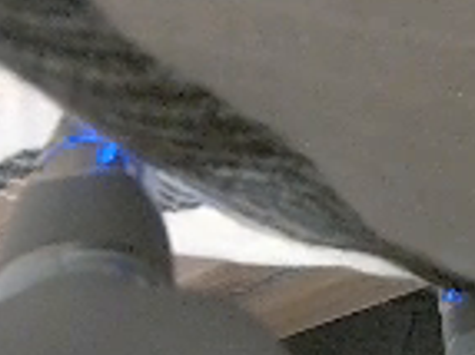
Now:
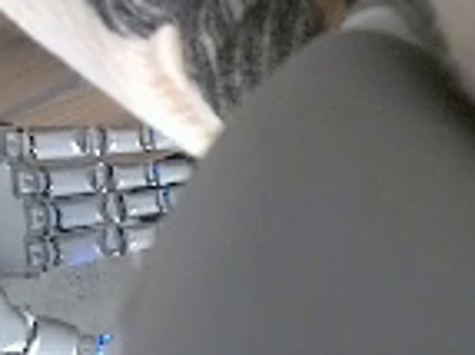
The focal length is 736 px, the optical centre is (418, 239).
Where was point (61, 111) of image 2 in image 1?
hidden
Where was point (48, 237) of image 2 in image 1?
out of view
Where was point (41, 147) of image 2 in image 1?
out of view
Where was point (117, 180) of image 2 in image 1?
out of view
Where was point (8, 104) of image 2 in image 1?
hidden
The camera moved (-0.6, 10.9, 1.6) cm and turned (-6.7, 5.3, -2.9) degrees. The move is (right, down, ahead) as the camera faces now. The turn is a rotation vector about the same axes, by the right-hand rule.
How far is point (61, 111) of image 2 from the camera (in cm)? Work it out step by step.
In image 1: hidden, so can't triangulate
Depth by eye ≈ 70.6 cm
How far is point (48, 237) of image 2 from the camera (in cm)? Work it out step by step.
In image 1: out of view, so can't triangulate
Depth by eye ≈ 43.8 cm
